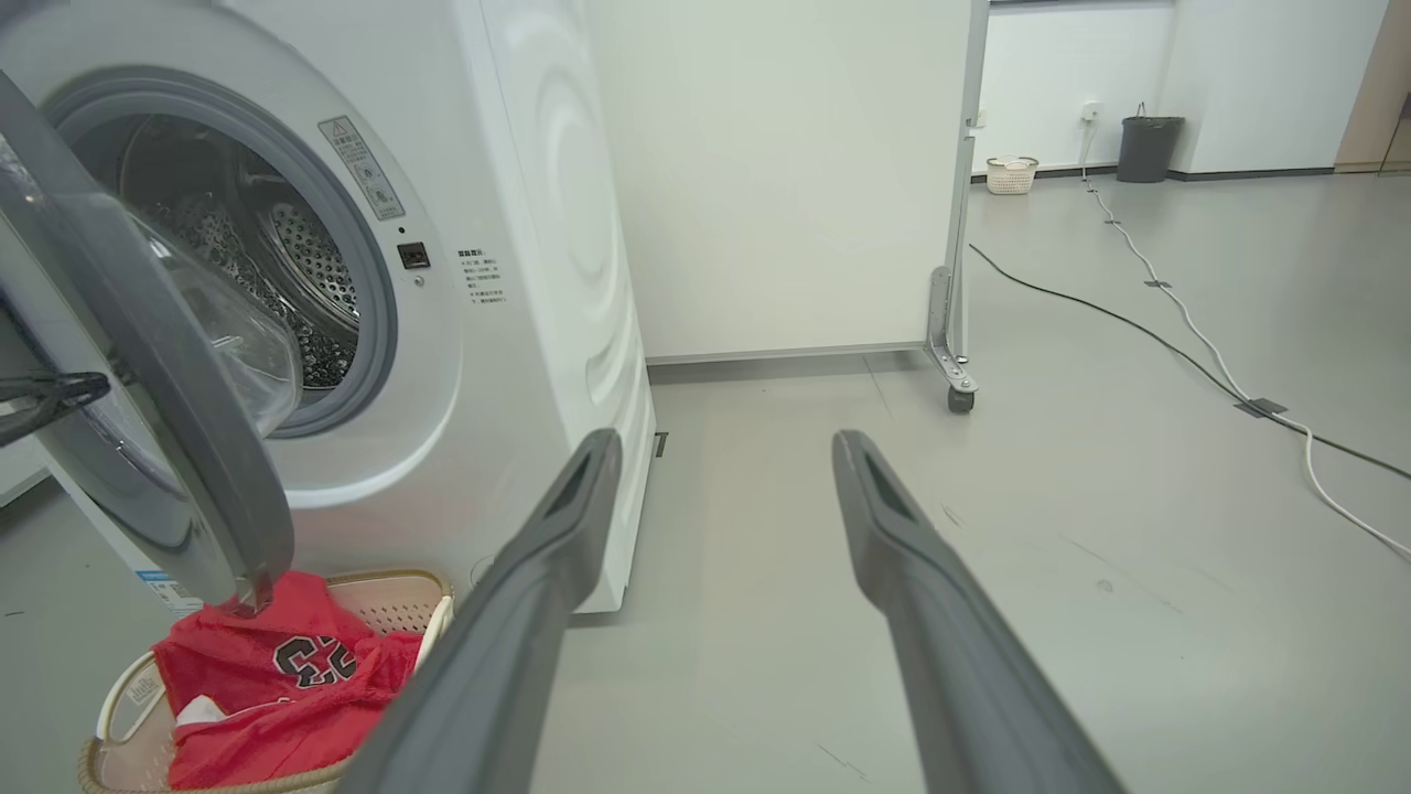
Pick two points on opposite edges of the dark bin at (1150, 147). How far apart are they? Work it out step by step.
Real size ~ 27.9 cm
Opposite edges: (1146, 182), (1154, 117)
Apparent size = sqrt((1154 - 1146)**2 + (182 - 117)**2) = 65 px
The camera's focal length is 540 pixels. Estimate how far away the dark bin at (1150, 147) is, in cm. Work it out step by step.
Depth = focal length * real size / apparent size = 540 * 27.9 / 65 = 231.8 cm
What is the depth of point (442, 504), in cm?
57.3
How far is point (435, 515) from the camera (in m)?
0.581
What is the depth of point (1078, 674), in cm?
58.2
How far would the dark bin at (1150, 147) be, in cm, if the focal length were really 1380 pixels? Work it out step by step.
Depth = focal length * real size / apparent size = 1380 * 27.9 / 65 = 592.3 cm
